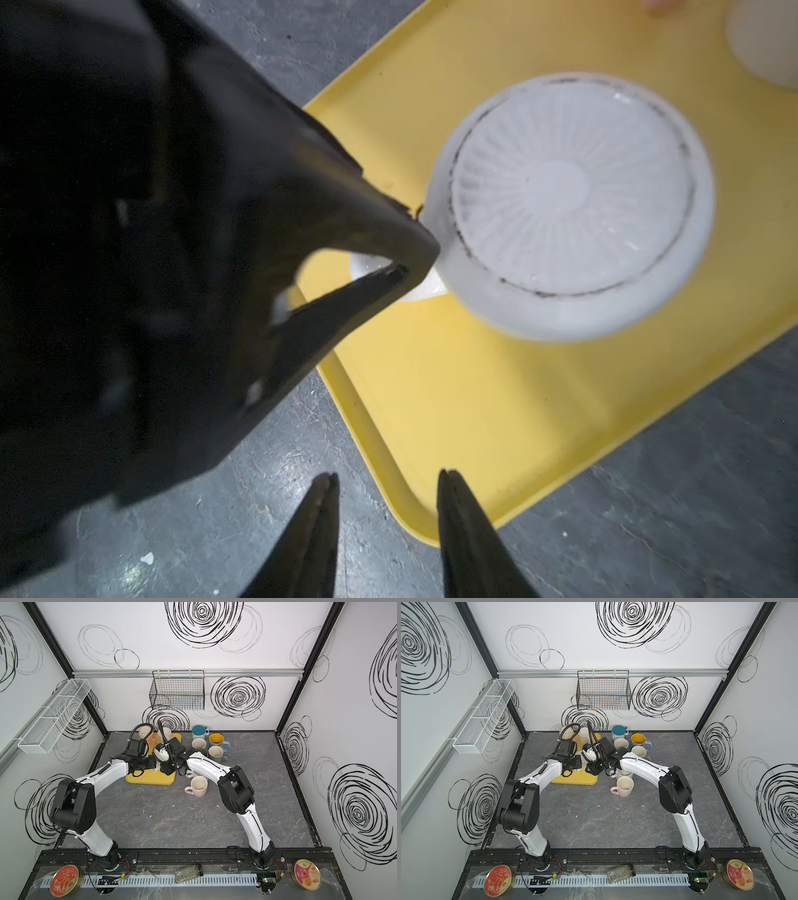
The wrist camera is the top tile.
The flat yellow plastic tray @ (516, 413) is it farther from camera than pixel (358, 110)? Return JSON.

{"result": false}

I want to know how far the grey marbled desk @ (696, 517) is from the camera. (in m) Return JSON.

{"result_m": 0.160}

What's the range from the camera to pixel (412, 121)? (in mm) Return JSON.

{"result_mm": 231}

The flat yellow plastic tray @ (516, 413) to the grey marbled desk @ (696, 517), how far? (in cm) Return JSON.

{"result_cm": 8.6}

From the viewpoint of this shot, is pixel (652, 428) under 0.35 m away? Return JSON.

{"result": true}

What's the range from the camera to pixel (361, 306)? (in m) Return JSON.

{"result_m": 0.089}

